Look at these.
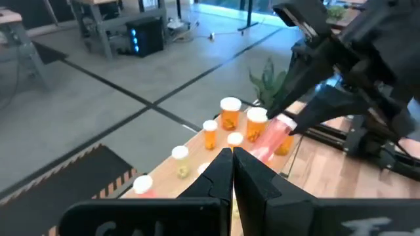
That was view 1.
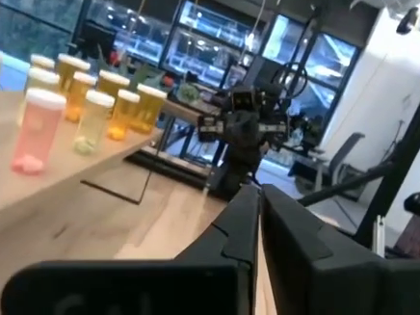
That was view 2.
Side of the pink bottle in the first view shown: right.
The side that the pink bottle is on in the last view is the left.
